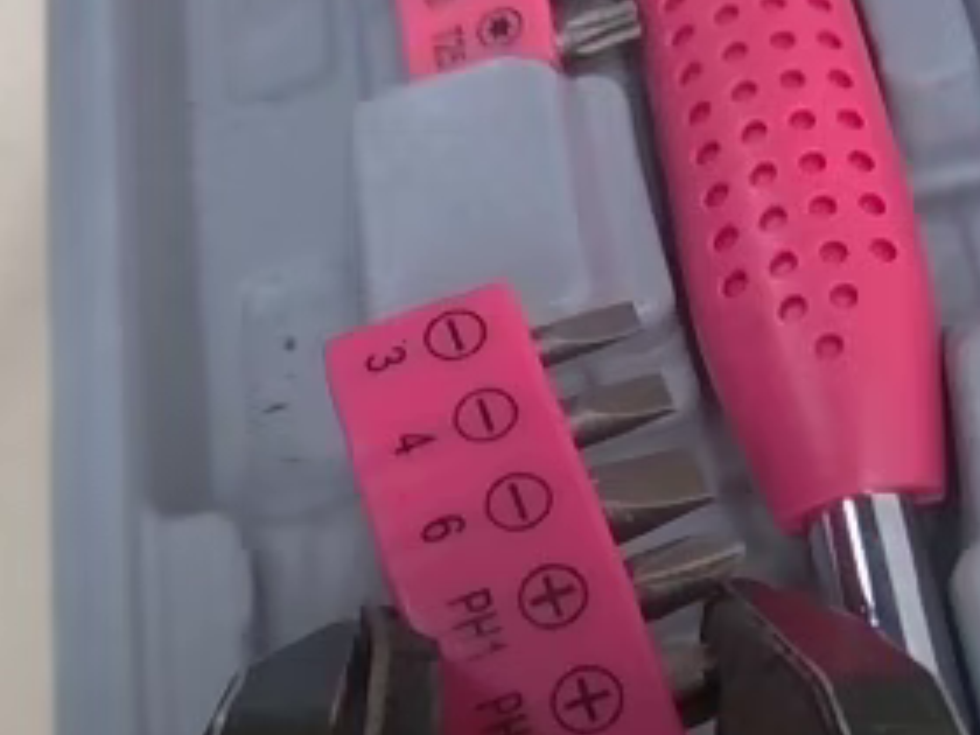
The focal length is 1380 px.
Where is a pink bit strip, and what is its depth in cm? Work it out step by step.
Location: (519, 547)
Edges: (435, 643), (631, 578)
Size in the image = √((631 − 435)² + (643 − 578)²) = 206 px
Actual size ≈ 1.5 cm
Depth = focal length × actual size / size in the image = 1380 × 1.5 / 206 = 10.0 cm
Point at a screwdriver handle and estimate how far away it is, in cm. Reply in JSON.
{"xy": [764, 113], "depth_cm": 12.6}
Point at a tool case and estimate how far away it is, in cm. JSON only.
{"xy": [225, 113], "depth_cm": 15.9}
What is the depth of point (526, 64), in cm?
13.3
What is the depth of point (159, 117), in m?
0.153
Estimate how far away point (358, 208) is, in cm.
13.3
